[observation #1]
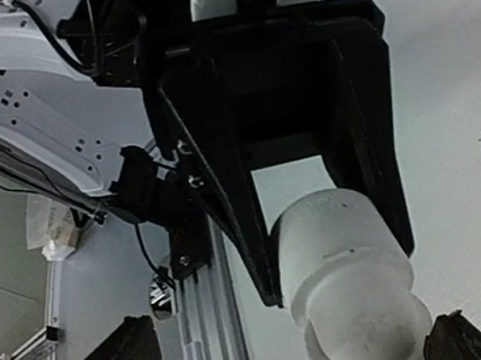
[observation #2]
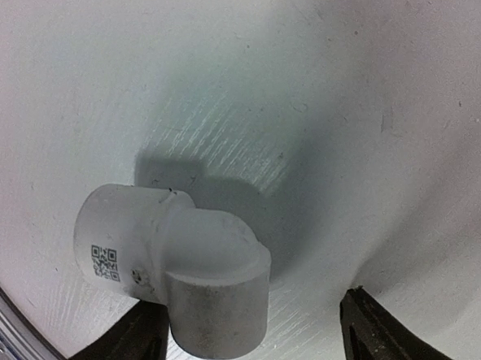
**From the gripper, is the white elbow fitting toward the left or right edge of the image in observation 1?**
Right

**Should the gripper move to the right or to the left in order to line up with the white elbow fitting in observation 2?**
Left

